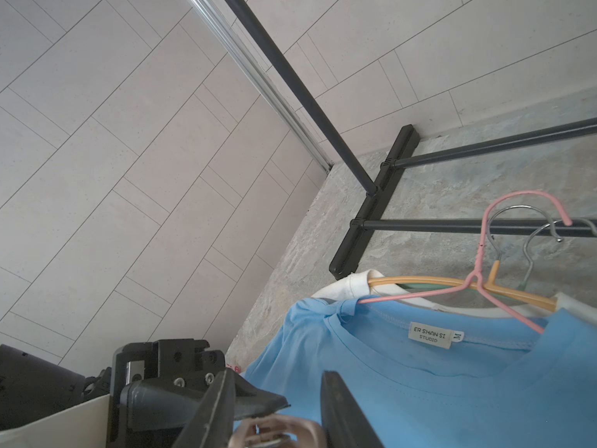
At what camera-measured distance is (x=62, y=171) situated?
529mm

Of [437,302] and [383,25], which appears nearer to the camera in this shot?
[437,302]

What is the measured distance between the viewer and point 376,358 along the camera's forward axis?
0.859 feet

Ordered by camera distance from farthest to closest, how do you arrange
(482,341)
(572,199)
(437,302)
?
(572,199)
(437,302)
(482,341)

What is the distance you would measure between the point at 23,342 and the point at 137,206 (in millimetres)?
346

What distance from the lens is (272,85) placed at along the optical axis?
0.768 m

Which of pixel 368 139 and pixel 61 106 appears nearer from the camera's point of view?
pixel 61 106

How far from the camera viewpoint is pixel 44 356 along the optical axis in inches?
20.08

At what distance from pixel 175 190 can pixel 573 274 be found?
72.5 centimetres

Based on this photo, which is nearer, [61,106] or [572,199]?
[572,199]

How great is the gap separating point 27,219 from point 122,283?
22.0 cm

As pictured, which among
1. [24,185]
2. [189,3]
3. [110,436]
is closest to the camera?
[110,436]

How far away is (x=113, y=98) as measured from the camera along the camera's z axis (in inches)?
22.81

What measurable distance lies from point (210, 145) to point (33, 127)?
14.36 inches

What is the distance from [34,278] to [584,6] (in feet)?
3.334

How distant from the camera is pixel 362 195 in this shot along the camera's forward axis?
0.672 m

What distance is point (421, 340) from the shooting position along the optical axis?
25.8cm

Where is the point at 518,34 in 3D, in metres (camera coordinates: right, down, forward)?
(0.338, -0.272, 0.448)

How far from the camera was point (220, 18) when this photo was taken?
67.7 cm

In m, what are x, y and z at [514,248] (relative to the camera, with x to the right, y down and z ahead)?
(0.288, 0.032, 0.375)

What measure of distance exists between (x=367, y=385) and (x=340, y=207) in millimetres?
496

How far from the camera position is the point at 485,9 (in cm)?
44.3

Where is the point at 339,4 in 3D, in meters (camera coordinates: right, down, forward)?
(0.077, -0.395, 0.531)
